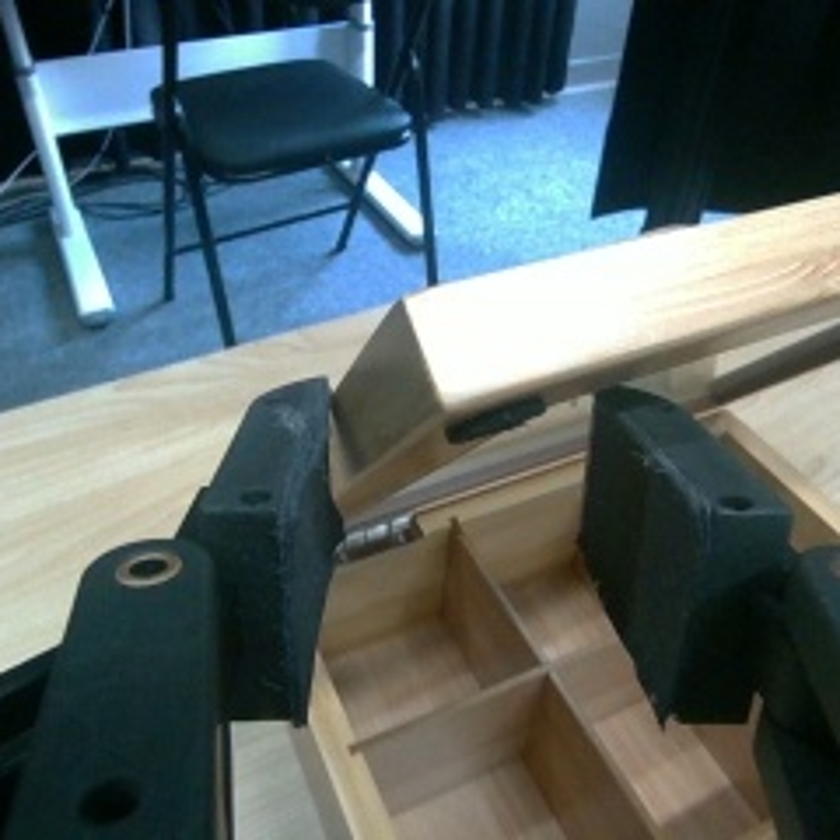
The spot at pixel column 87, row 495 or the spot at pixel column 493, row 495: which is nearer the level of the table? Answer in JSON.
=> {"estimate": "spot at pixel column 87, row 495"}
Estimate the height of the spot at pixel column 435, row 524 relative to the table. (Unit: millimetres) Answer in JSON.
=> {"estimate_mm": 72}
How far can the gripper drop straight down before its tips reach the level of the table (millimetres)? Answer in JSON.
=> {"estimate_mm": 223}
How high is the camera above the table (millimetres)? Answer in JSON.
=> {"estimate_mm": 305}
